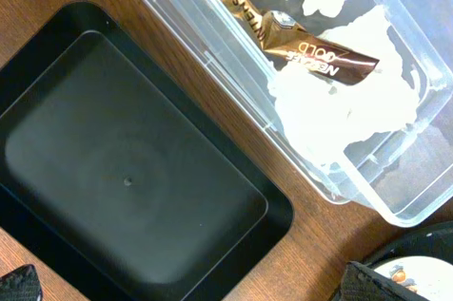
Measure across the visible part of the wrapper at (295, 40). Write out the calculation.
True span ≈ 3.1 cm
Edges: (286, 59), (302, 27)
Span in pixels = √((302 − 286)² + (59 − 27)²) = 36 px
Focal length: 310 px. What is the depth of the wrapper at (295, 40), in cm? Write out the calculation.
Depth = focal length × true span / span in pixels = 310 × 3.1 / 36 = 26.7 cm
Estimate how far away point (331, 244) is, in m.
0.337
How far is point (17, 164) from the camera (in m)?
0.285
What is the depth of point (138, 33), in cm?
28.9
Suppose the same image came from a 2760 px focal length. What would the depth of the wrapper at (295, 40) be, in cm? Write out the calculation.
Depth = focal length × true span / span in pixels = 2760 × 3.1 / 36 = 237.7 cm
